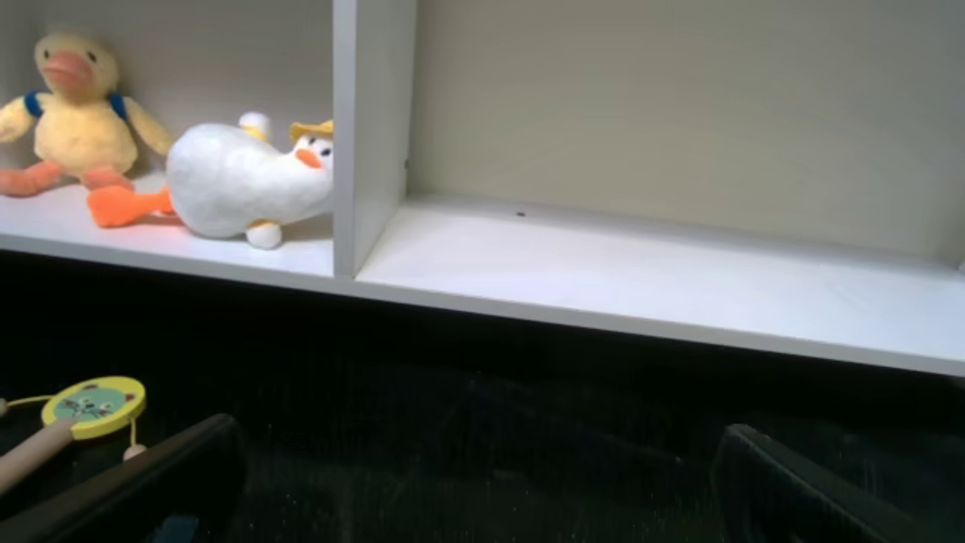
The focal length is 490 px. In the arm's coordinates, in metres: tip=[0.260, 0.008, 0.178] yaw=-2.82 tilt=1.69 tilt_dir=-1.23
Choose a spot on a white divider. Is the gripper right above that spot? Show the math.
White divider: pixel (380, 141)
Spot straight below the gripper: below the picture
Error right in the picture ≈ -0.090 m
Error up in the picture ≈ 0.269 m
Picture right, in the arm's axes = (cos(yaw), sin(yaw)) = (cos(-2.82), sin(-2.82)) = (-0.949, -0.316)
Picture up, in the arm's axes = (-sin(yaw), cos(yaw)) = (0.316, -0.949)
Move = error right · picture right + error up · picture up = -0.090 · (-0.949, -0.316) + 0.269 · (0.316, -0.949) = (0.170, -0.227) m
New position = tip + move = (0.260, 0.008) + (0.170, -0.227) = (0.430, -0.219) m
Distance to move = √(0.170² + (-0.227)²) = 0.284 m
Lined up (within 0.02 m)? 0.284 ≥ 0.02, so no
